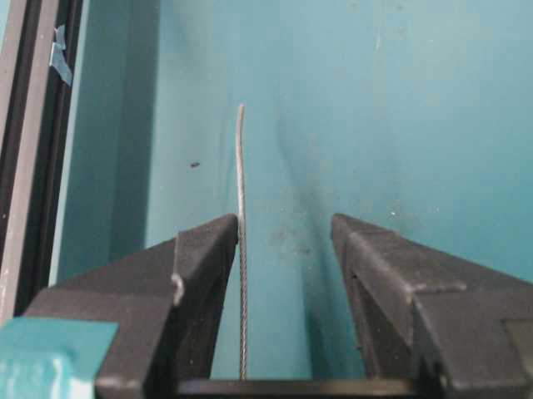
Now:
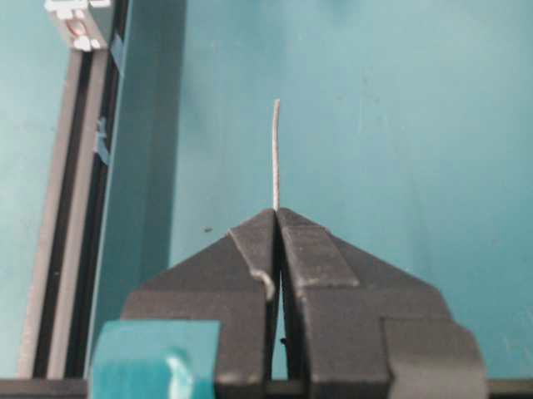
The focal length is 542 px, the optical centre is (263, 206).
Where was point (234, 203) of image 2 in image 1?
[226, 132]
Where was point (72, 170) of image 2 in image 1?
[24, 89]
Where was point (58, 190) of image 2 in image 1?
[6, 113]
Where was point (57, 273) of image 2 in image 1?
[5, 216]
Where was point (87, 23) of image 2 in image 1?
out of view
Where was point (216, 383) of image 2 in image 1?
on the gripper
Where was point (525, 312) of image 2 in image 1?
out of view
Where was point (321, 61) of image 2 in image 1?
out of view
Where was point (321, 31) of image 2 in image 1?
out of view
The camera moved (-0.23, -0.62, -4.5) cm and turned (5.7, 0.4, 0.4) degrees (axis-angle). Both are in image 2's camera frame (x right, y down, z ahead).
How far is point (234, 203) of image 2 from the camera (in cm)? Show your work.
Same point in image 1: (226, 132)
Lens distortion: small
Corrected for the turn = (226, 132) rotated by (-5.7, -0.4, -0.4) degrees = (222, 187)
Parallax in y = 187 - 203 = -16 px
Pixels from centre = 187 - 206 = -19 px
Depth = (focal length · move down - pixels from centre · move ahead) / parallax = (542 · (-0.62) - (-19) · (-4.5)) / (-16) = (-336.04 - 85.5) / (-16) = -421.54 / (-16) = 26.3 cm
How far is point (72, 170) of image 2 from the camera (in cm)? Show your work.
Same point in image 1: (24, 89)
Lens distortion: small
Corrected for the turn = (24, 89) rotated by (-5.7, -0.4, -0.4) degrees = (23, 146)
Parallax in x = 23 - 72 = -49 px
Pixels from centre = 23 - 263 = -240 px
Depth = (focal length · move right - pixels from centre · move ahead) / parallax = (542 · (-0.23) - (-240) · (-4.5)) / (-49) = (-124.66 - 1080) / (-49) = -1204.66 / (-49) = 24.6 cm
